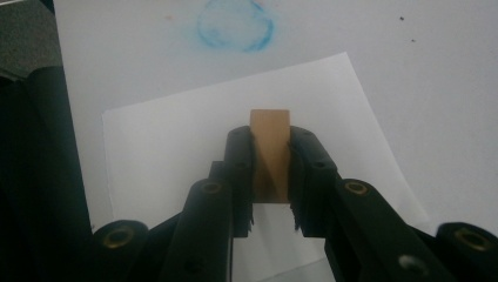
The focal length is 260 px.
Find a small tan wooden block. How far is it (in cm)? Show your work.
Pixel: (270, 154)
Opposite edges: (269, 109), (272, 202)
Apparent size = √((272 - 269)² + (202 - 109)²) = 93 px
True size ≈ 3.7 cm
Distance from the camera = focal length × true size / apparent size = 260 × 3.7 / 93 = 10.3 cm
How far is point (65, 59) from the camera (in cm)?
15.0
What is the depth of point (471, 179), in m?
0.140
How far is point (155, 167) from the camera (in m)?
0.134
